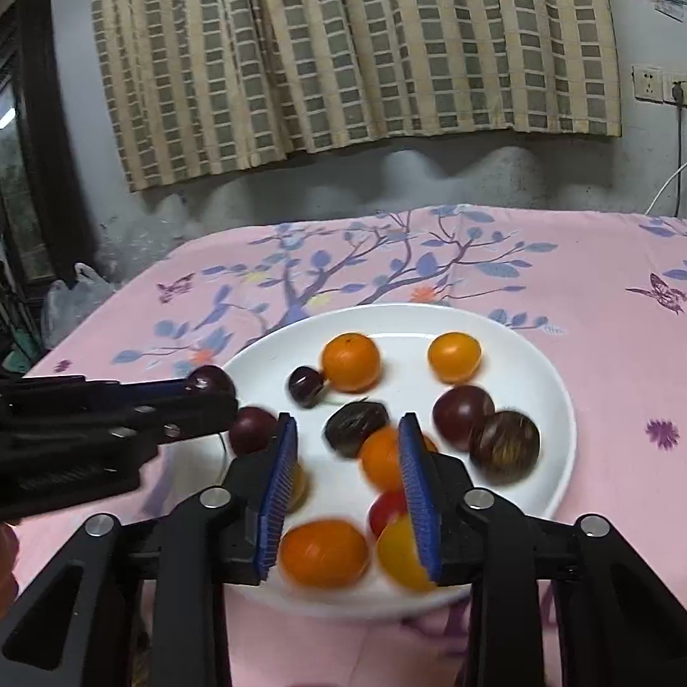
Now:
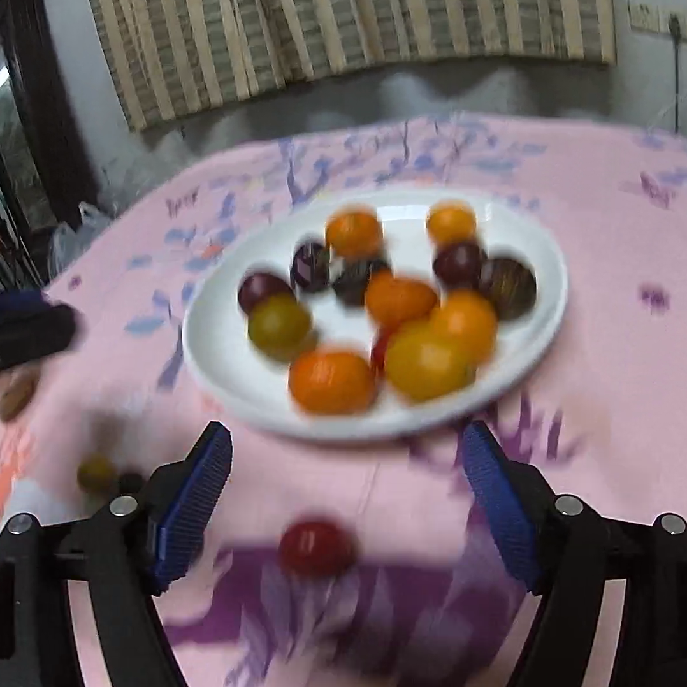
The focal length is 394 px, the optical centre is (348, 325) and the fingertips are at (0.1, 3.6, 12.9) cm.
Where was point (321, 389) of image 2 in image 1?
[312, 566]
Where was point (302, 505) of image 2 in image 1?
[292, 678]
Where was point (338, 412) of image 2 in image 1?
[330, 586]
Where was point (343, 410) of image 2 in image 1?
[336, 584]
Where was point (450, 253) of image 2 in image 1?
[451, 402]
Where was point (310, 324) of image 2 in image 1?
[301, 474]
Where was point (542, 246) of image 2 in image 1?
[548, 387]
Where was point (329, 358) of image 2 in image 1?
[322, 530]
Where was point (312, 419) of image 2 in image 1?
[303, 588]
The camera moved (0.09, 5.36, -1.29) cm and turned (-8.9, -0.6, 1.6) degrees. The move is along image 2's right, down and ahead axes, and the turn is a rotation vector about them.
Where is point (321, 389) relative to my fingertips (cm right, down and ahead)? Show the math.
Match in image 1: (312, 566)
Lens distortion: too large to triangulate
Depth by eye ≈ 17.7 cm
Right of the camera = (x - centre x) * depth / focal length = (321 - 348) * 17.7 / 394 = -1.2 cm
Down from the camera = (y - centre y) * depth / focal length = (389 - 325) * 17.7 / 394 = 2.9 cm
Offset = (right, down, depth) - fingertips = (-1.2, 2.9, 17.7) - (0.1, 3.6, 12.9) = (-1.3, -0.7, 4.8) cm
Is that point where the fingertips would close? no
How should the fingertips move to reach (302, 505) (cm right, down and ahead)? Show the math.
Match in image 1: (292, 678)
Lens distortion: too large to triangulate
Depth by eye ≈ 17.3 cm
Right of the camera ≈ -2.2 cm
Down from the camera ≈ 8.6 cm
Offset = (right, down, depth) - fingertips = (-2.2, 8.6, 17.3) - (0.1, 3.6, 12.9) = (-2.3, 5.0, 4.4) cm
Is that point where the fingertips would close? no
